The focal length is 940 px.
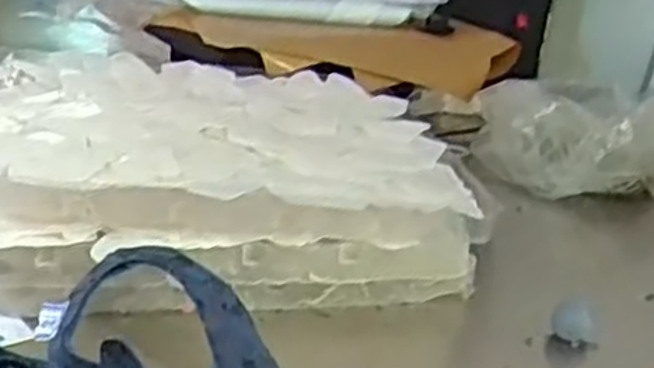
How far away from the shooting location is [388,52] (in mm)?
1418

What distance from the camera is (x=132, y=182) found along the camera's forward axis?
0.731 m

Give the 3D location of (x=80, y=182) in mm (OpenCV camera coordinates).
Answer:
(-189, -1, 714)

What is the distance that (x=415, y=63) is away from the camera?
141.6 cm

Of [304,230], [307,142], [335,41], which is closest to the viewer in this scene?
[304,230]

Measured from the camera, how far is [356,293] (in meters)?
0.822

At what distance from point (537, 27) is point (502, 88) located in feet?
1.393

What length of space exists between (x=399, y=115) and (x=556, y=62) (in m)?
0.828

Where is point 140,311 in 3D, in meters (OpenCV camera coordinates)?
(-0.148, 0.101, 0.739)

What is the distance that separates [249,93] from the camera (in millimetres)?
1016

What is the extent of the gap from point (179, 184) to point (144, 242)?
0.187 feet

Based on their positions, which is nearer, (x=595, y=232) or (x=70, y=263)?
(x=70, y=263)

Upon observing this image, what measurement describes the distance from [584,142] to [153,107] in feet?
1.735

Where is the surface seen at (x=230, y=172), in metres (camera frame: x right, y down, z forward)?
(-0.081, -0.009, 0.787)

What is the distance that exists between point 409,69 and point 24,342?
864 mm

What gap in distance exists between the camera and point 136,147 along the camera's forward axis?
80.6cm

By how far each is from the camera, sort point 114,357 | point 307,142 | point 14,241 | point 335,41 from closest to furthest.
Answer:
1. point 114,357
2. point 14,241
3. point 307,142
4. point 335,41

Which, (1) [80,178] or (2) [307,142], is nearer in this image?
(1) [80,178]

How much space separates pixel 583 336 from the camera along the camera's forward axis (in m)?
0.826

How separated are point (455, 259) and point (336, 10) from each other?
62.1cm

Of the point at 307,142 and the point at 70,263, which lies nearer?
the point at 70,263

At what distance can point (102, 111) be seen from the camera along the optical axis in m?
0.895

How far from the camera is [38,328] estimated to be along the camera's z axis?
68.0cm
